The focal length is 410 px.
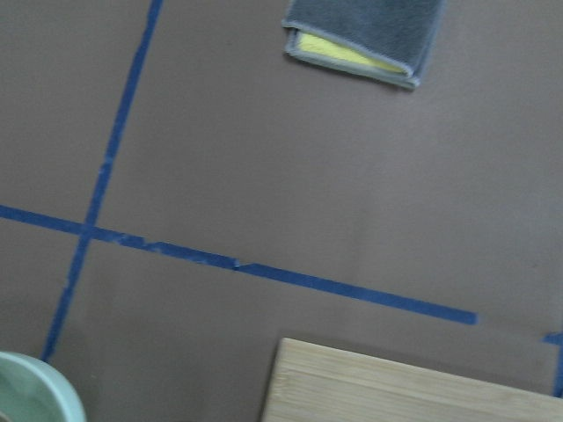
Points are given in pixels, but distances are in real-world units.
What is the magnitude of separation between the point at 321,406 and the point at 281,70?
277 millimetres

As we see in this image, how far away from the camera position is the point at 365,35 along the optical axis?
0.349 m

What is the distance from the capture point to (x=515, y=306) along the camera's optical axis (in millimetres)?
325

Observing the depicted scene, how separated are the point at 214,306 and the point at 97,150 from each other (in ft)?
0.546

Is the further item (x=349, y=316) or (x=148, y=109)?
(x=148, y=109)

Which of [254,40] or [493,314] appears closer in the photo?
[493,314]

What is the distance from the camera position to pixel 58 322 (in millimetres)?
325

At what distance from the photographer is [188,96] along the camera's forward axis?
356mm

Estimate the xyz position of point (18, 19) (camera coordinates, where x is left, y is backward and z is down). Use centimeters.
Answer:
(24.1, -37.0, -17.4)

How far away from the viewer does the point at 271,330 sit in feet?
1.061

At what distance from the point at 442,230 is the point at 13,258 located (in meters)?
0.353

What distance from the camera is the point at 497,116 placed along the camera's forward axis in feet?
1.152

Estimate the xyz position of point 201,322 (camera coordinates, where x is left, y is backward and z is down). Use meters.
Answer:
(0.065, -0.325, 0.090)

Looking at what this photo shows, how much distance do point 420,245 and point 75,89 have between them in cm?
32.6

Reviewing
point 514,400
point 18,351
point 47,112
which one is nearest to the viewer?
point 514,400

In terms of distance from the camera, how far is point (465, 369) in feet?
1.040

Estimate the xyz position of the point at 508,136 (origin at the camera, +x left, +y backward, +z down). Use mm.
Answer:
(-193, -348, -63)

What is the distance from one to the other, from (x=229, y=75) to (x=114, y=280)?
0.199m

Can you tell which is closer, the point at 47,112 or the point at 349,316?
the point at 349,316

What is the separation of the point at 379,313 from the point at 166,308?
0.560 ft

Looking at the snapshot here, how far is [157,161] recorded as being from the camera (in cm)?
34.6

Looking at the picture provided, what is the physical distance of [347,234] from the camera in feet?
1.101

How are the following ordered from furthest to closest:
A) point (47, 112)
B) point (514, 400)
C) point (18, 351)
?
point (47, 112) > point (18, 351) > point (514, 400)
